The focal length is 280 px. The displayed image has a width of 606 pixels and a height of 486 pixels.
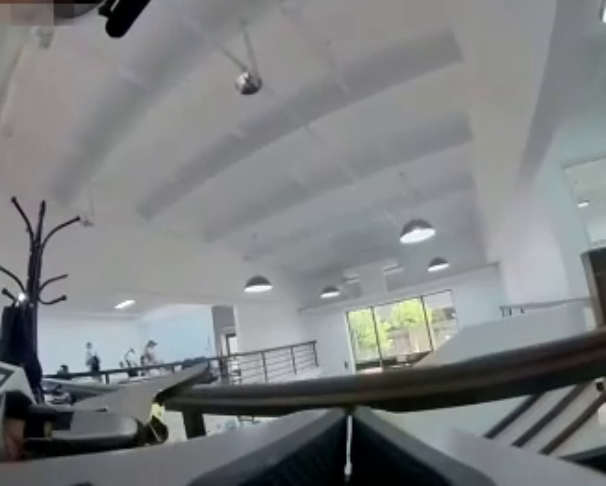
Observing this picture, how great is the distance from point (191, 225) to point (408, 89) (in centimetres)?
452.6

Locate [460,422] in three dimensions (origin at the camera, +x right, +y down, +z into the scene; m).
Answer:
(1.050, 1.237, 1.498)

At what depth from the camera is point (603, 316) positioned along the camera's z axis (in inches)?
41.41

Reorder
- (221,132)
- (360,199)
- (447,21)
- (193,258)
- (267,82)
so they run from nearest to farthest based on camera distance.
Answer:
(447,21), (267,82), (221,132), (360,199), (193,258)

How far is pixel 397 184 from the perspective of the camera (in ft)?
15.28

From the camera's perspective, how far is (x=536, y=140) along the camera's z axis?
155.7 centimetres

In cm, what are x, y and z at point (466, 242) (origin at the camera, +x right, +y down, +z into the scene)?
(373.0, -8.3, 577.4)

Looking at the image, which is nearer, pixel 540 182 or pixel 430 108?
pixel 540 182

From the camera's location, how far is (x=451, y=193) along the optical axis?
15.991 feet

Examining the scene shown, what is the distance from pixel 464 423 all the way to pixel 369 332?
4.78 meters

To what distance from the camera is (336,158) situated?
391.8 centimetres

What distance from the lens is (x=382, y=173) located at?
4.40 metres

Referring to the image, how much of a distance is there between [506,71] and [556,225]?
1.61 metres

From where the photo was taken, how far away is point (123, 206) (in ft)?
15.50

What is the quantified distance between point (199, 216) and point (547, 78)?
17.622 ft

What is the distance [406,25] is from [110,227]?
5.44 metres

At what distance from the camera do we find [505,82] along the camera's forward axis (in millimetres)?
1608

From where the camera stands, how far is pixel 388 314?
6.15 m

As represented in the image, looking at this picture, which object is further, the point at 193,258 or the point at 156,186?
the point at 193,258

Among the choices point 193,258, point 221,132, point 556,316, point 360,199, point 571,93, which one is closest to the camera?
point 571,93

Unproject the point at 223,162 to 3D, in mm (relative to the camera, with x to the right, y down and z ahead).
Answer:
(-1137, -1138, 3984)

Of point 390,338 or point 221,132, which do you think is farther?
point 390,338

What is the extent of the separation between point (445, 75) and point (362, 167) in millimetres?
1908
